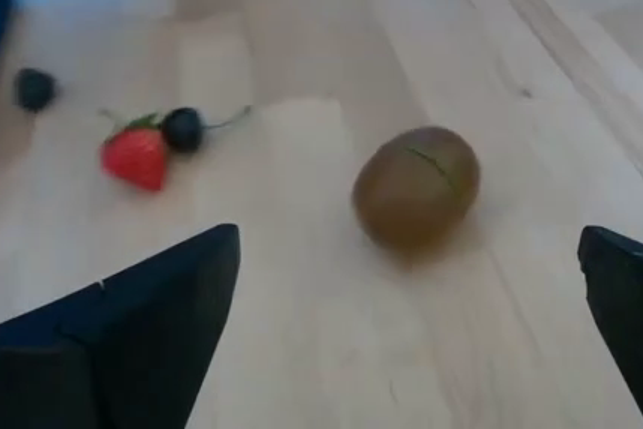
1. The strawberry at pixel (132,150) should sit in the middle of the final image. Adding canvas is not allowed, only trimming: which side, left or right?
right
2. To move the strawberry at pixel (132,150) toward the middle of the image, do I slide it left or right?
right
